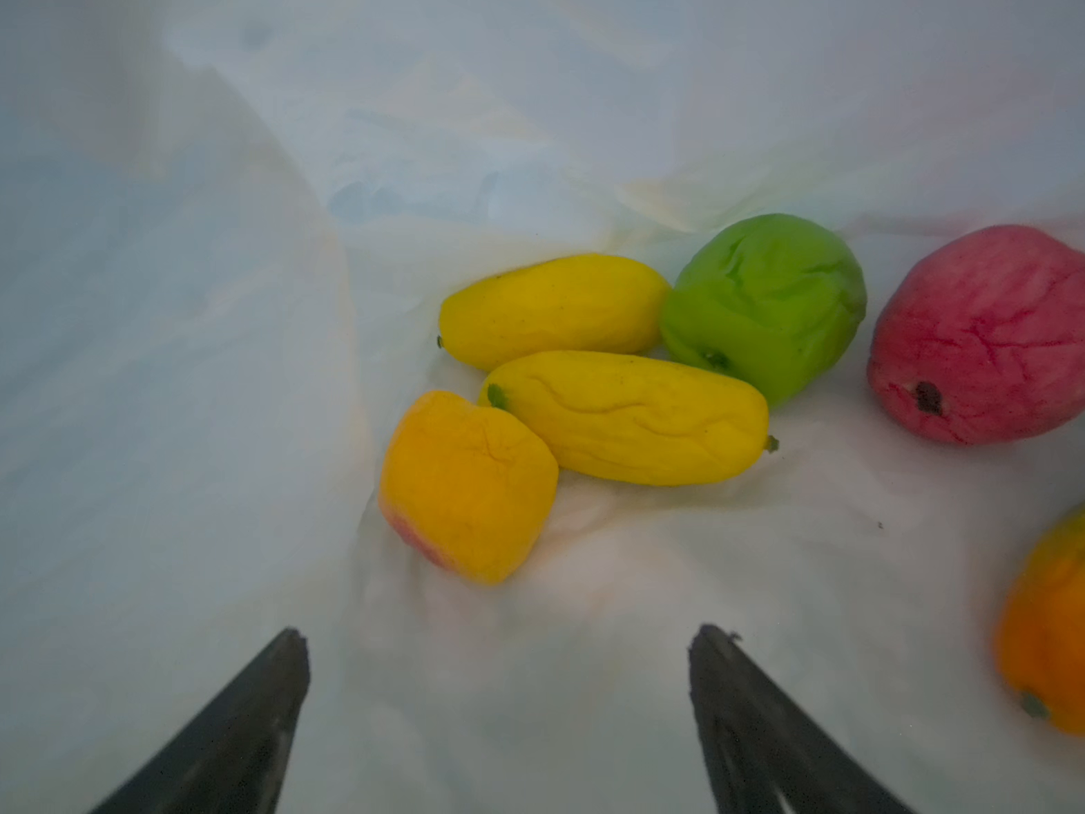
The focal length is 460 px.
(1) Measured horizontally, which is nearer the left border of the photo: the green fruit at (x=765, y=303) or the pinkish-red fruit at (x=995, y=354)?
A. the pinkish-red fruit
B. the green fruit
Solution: B
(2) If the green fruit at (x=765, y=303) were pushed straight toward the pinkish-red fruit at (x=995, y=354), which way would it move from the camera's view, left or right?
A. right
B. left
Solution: A
